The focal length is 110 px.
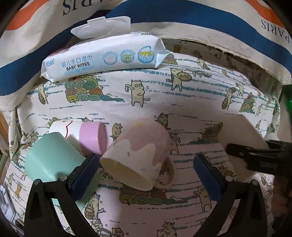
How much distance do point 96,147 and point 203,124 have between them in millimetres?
228

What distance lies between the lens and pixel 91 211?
0.389ft

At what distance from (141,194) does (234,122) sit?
29.1 centimetres

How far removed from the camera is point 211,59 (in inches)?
10.84

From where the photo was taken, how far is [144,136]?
14.6 cm

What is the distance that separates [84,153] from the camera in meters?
0.171

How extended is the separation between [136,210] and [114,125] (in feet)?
0.541

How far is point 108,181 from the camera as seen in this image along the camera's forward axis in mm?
166

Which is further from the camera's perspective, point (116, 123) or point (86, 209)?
point (116, 123)

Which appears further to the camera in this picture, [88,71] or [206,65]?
[206,65]

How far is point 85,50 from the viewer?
0.116 m

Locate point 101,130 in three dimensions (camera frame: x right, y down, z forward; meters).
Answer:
(-0.081, 0.016, 0.194)

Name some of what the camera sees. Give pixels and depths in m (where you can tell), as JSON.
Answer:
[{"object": "pink cap", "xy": [91, 137], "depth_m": 0.169}, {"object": "mint cup", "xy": [51, 160]}, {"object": "striped canvas bag", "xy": [210, 20]}, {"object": "blurred beige cup", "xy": [242, 128]}, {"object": "pink-and-cream mug", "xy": [139, 155], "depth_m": 0.124}]

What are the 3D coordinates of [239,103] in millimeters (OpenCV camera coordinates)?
(233, -45, 203)

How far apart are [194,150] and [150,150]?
14.3cm

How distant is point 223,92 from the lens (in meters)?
0.186

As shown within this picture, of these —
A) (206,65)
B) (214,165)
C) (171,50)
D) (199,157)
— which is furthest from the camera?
(171,50)

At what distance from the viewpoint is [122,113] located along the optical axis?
20.7cm
